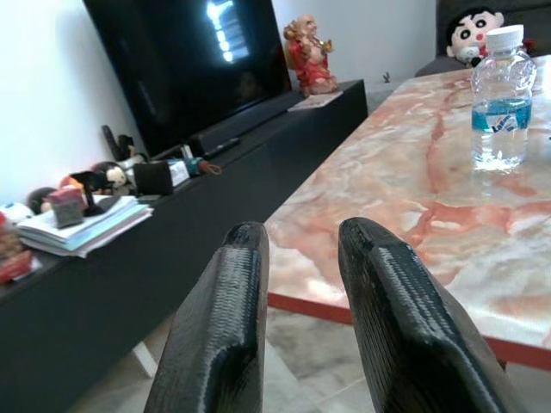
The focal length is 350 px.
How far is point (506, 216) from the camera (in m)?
0.299
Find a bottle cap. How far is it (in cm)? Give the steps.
Location: (502, 39)
Edges: (503, 28), (507, 49)
Size in the image = √((507 - 503)² + (49 - 28)²) = 21 px
Actual size ≈ 2.0 cm
Depth = focal length · actual size / size in the image = 350 · 2.0 / 21 = 33.3 cm
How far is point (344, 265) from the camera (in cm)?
9.4
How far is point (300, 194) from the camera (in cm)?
45.1
